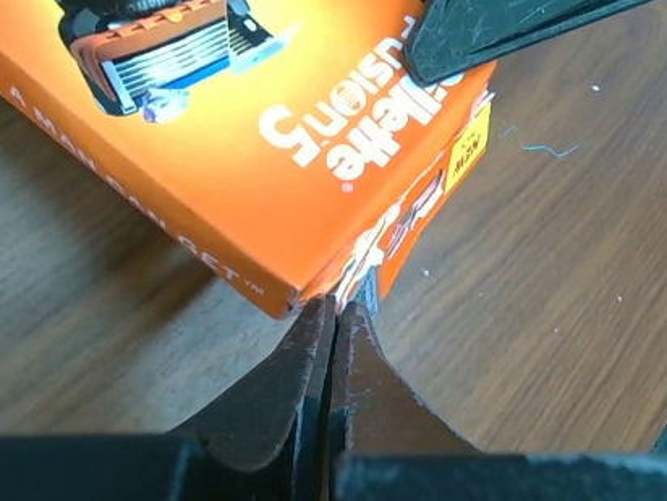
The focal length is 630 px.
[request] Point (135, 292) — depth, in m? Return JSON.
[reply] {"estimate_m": 0.212}
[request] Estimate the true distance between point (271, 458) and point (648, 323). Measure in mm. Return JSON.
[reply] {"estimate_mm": 315}
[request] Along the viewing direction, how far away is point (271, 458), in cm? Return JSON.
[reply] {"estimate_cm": 6.4}
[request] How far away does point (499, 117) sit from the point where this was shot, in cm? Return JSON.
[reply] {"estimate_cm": 29.2}
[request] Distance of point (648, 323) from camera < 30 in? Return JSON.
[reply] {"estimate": true}
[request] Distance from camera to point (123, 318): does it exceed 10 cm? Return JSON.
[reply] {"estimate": true}
